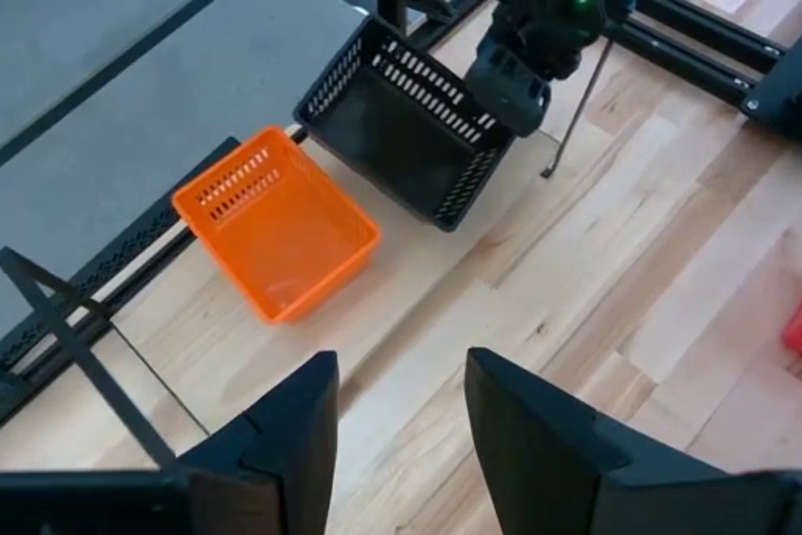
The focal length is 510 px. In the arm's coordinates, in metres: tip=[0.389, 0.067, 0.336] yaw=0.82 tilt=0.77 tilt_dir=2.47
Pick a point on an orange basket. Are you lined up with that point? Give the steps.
Orange basket: at (275, 241)
Spot straight below the gripper: (399, 473)
Error right in the picture ≈ -0.110 m
Error up in the picture ≈ 0.205 m
Picture right, in the arm's axes = (cos(yaw), sin(yaw)) = (cos(0.82), sin(0.82)) = (0.682, 0.731)
Picture up, in the arm's axes = (-sin(yaw), cos(yaw)) = (-0.731, 0.682)
Move = error right * picture right + error up * picture up = -0.110 * (0.682, 0.731) + 0.205 * (-0.731, 0.682) = (-0.225, 0.059) m
Goal = tip + move = (0.389, 0.067) + (-0.225, 0.059) = (0.164, 0.126) m
Distance to move = sqrt((-0.225)^2 + 0.059^2) = 0.233 m
Lined up (within 0.02 m)? 0.233 >= 0.02, so no
